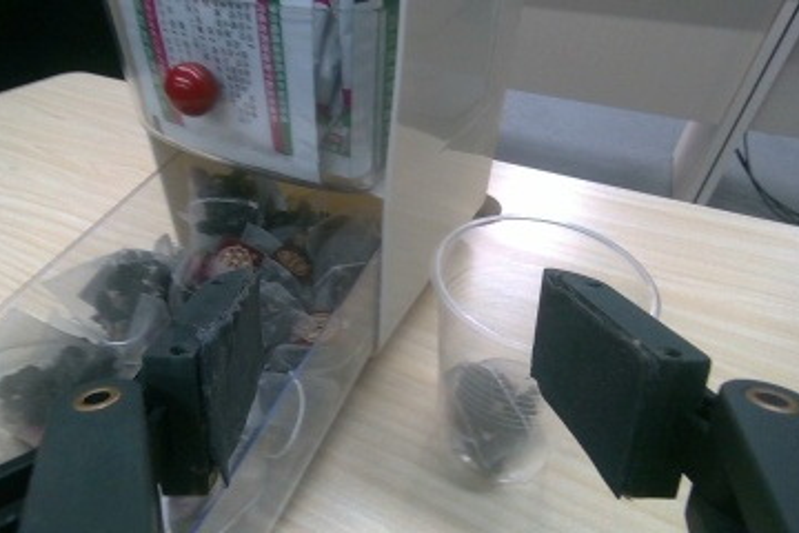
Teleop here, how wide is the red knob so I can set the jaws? 1.7 cm
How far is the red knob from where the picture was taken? 15.6 cm
